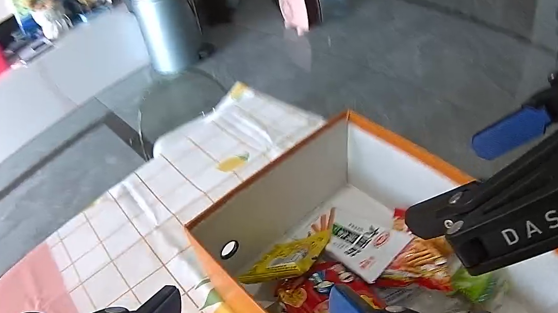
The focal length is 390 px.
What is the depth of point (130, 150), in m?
1.268
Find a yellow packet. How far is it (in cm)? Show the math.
Location: (285, 260)
Endpoints: (243, 273), (323, 249)
Size in the image = sqrt((323 - 243)^2 + (273 - 249)^2) = 84 px
Physical size: about 8.1 cm
Distance = focal length * physical size / size in the image = 390 * 8.1 / 84 = 37.6 cm
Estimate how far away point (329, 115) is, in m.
1.212
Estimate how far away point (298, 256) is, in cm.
34.6
